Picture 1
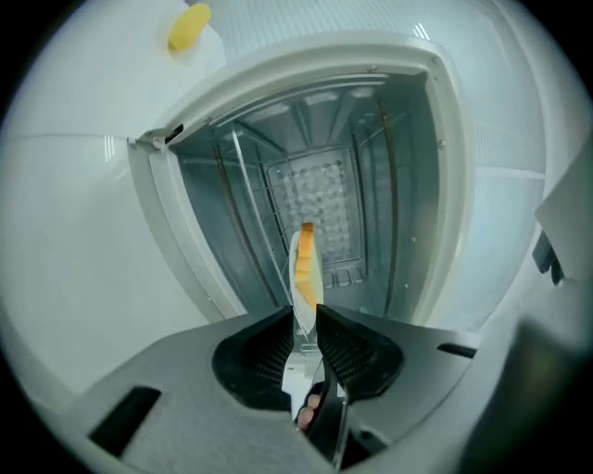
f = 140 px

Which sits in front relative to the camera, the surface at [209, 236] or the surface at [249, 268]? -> the surface at [209, 236]
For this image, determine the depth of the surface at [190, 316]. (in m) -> approx. 0.126 m
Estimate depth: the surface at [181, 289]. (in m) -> approx. 0.128 m
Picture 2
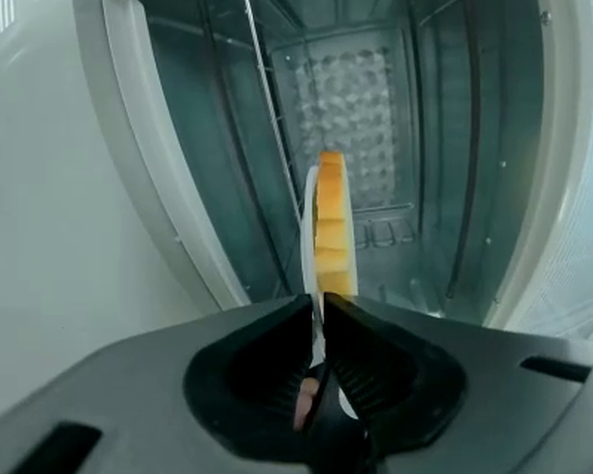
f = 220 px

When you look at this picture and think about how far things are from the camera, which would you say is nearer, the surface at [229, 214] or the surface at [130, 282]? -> the surface at [130, 282]
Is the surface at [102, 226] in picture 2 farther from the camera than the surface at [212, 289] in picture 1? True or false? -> false
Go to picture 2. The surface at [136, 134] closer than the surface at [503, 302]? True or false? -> true
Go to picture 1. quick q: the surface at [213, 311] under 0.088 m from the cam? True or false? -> false
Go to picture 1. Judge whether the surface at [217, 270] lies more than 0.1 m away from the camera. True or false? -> true
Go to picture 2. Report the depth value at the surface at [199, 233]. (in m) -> approx. 0.165 m
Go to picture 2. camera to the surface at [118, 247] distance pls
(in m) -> approx. 0.130 m
